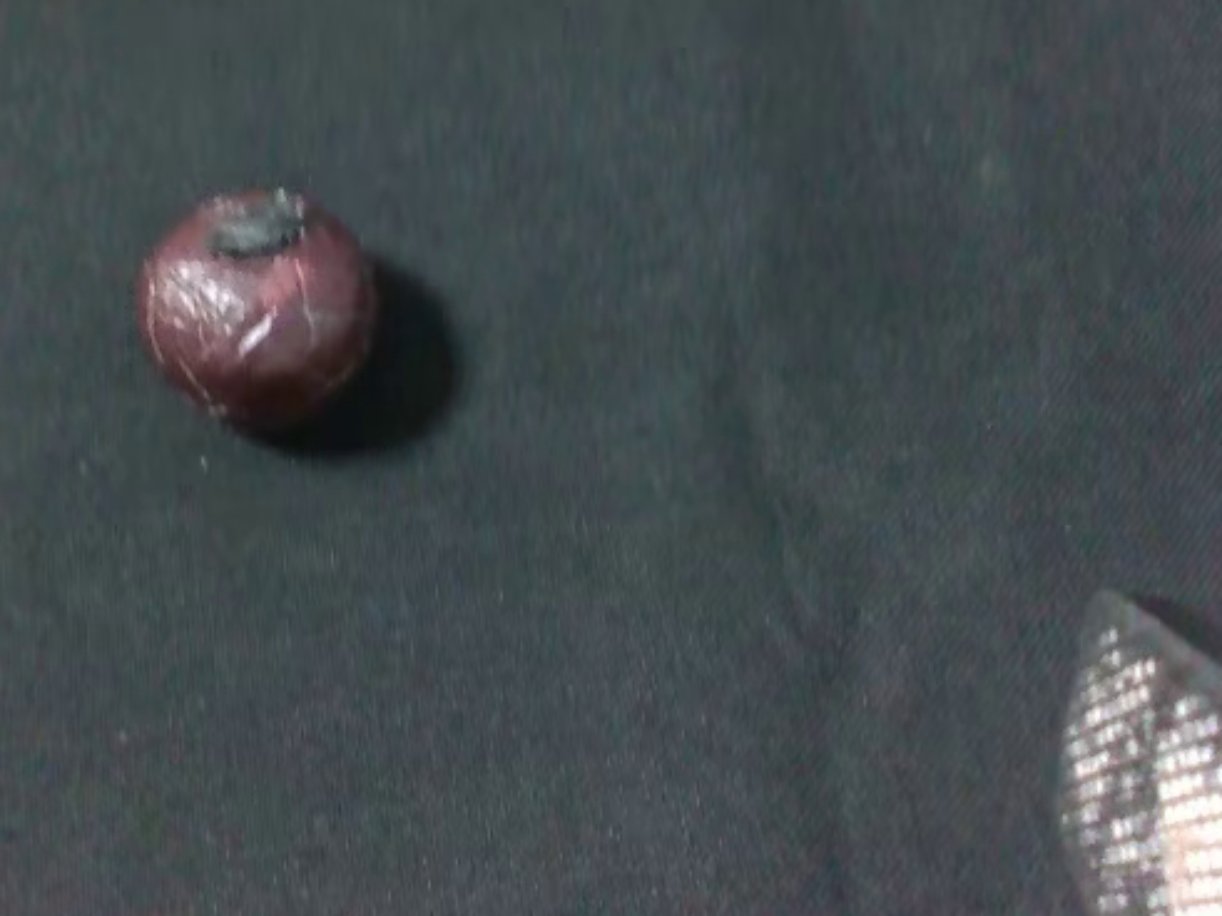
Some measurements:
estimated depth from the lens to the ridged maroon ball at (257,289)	0.354 m
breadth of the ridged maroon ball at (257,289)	0.055 m
